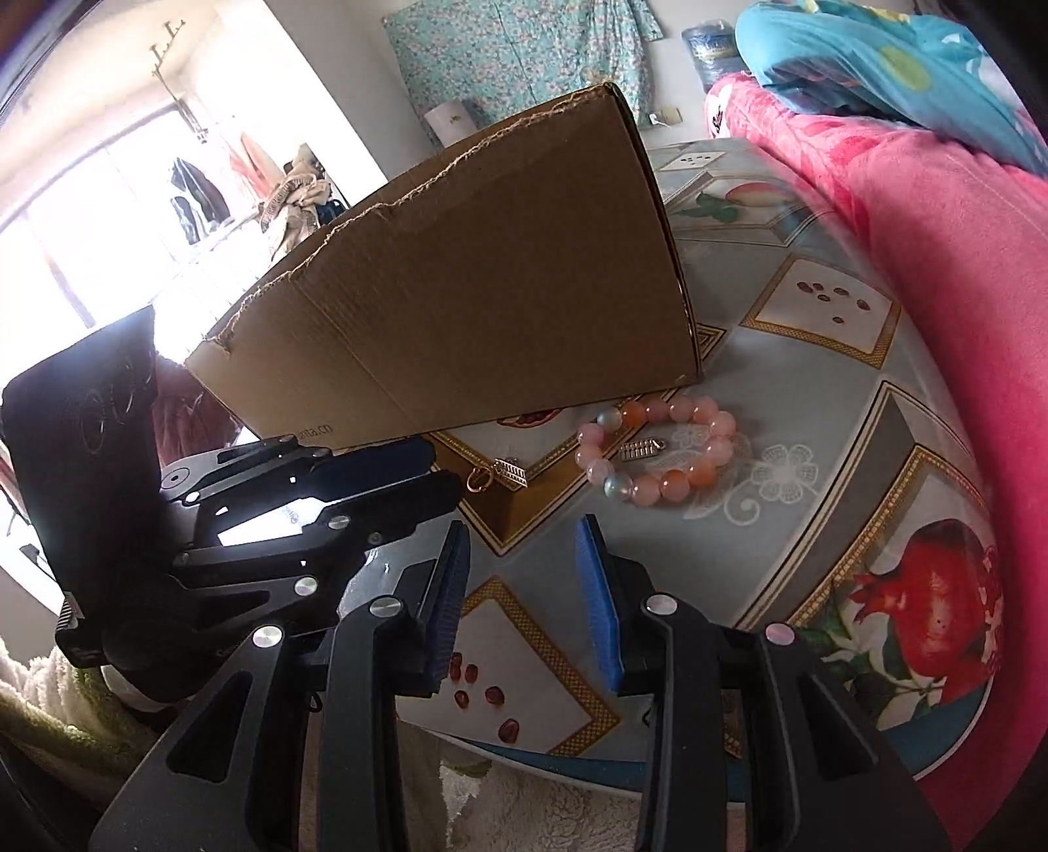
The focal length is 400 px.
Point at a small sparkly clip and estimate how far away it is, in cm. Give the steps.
Position in the image: (646, 447)
Opposite edges: (619, 454), (666, 443)
Span in the image = √((666 − 619)² + (454 − 443)²) = 48 px
True span ≈ 1.8 cm
Distance from the camera = focal length × true span ÷ span in the image = 400 × 1.8 ÷ 48 = 15.0 cm
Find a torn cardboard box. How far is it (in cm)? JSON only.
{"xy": [511, 276], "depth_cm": 12.8}
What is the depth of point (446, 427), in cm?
20.5
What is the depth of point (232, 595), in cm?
8.5
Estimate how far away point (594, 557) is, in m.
0.098
